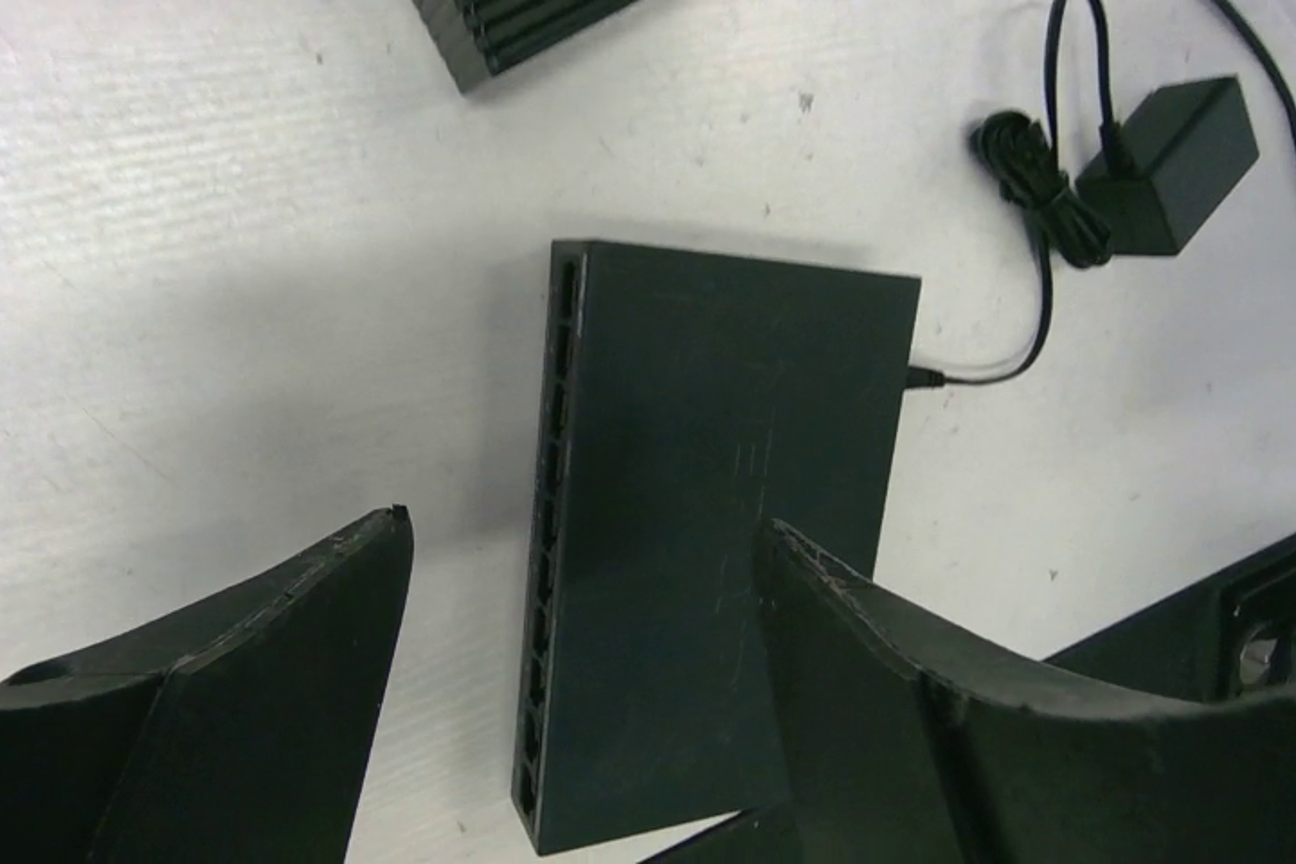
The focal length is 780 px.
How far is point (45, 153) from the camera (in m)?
0.149
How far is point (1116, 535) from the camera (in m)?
0.318
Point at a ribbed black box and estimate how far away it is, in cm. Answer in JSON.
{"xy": [722, 359], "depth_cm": 19.2}
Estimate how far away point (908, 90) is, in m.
0.227
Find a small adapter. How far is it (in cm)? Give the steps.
Location: (1156, 188)
Endpoints: (1127, 125), (1219, 203)
Size in the image = √((1219 - 1127)² + (203 - 125)²) = 121 px
Physical size ≈ 3.9 cm
Depth = focal length × physical size / size in the image = 780 × 3.9 / 121 = 25.1 cm
